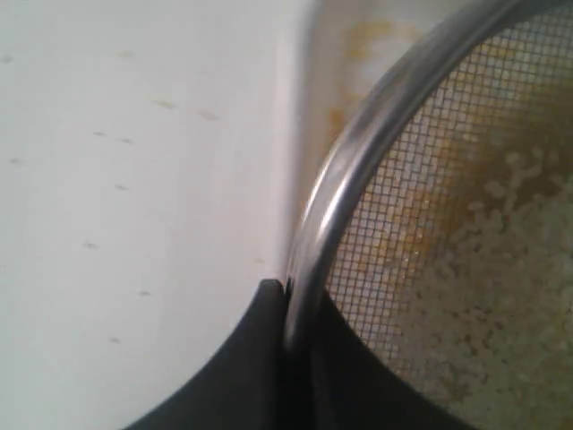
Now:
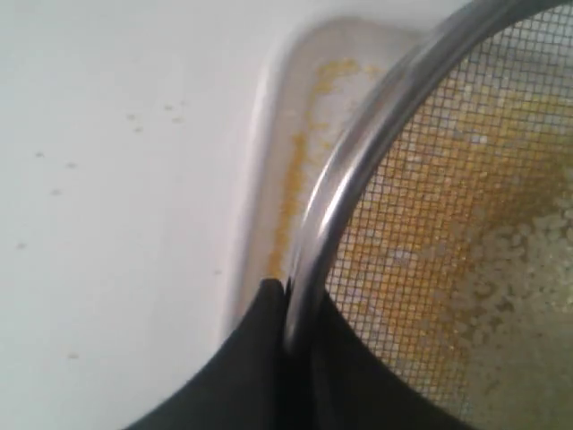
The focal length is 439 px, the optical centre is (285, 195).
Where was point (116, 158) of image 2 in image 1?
[185, 143]
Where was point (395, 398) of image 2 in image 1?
on the gripper
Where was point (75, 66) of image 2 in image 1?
[149, 44]
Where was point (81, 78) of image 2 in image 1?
[154, 57]
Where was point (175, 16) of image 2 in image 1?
out of view
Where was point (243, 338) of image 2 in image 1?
on the gripper
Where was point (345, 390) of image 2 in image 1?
on the gripper
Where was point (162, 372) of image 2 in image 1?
hidden
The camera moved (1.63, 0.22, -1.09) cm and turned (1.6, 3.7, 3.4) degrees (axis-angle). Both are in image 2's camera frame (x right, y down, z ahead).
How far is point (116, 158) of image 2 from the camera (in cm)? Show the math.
In image 1: (185, 143)
Lens distortion: small
With the camera's turn undone = (185, 143) rotated by (-1.6, -3.7, -3.4) degrees = (152, 162)
Parallax in x = 152 - 116 = 36 px
Pixels from centre = 152 - 285 = -133 px
Depth = (focal length * move right - pixels from centre * move ahead) / parallax = (439 * 1.63 - (-133) * (-1.09)) / 36 = (715.57 - 144.97) / 36 = 570.6 / 36 = 15.9 cm
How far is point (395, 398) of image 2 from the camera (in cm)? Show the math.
In image 1: it moves with the camera, so can't triangulate
Depth by eye ≈ 6.7 cm
